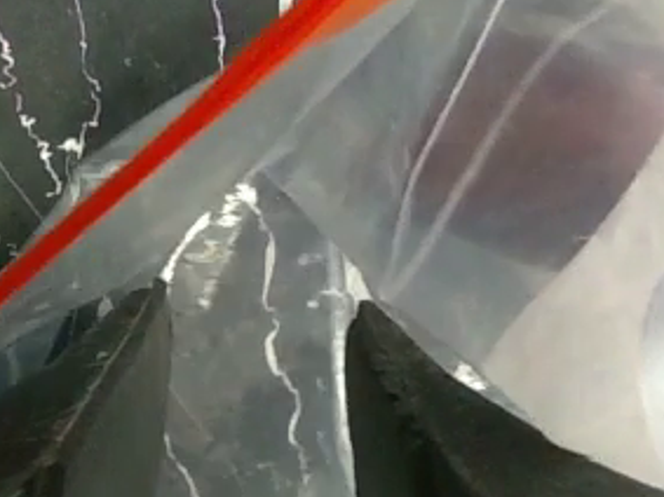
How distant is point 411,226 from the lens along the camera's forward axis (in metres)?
0.232

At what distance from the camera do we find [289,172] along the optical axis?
0.630ft

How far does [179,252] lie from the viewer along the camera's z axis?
16.5cm

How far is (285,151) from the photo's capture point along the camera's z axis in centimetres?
19.0

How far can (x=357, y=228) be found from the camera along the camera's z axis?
0.714 feet

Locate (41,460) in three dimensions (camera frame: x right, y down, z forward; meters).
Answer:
(-0.025, 0.018, 0.079)

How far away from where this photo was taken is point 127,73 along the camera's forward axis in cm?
14.6

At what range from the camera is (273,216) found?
189mm

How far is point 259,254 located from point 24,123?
68mm

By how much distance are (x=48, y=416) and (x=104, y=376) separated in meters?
0.013

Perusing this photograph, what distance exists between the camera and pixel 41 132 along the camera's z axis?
0.430 feet

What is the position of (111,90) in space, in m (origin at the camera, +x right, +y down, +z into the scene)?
(-0.035, -0.025, 0.143)

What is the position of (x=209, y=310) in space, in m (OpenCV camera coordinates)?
(-0.023, 0.012, 0.176)

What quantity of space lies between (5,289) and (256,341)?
7.0 centimetres

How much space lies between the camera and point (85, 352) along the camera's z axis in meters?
0.113
